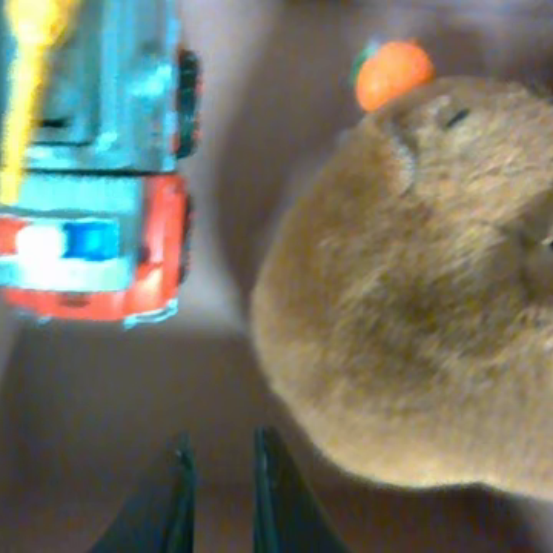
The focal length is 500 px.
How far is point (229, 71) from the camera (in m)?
0.178
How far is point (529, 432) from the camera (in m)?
0.118
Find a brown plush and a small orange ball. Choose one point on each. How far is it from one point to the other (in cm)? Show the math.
Brown plush: pixel (432, 321), depth ≈ 12.2 cm
Small orange ball: pixel (397, 69), depth ≈ 16.4 cm
Difference in the image plane ≈ 8.0 cm
Depth difference = 16.4 − 12.2 = 4.2 cm
Total distance = √(difference in the image plane² + depth difference²) = √(8.0² + 4.2²) = 9.0 cm
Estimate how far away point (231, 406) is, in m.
0.205
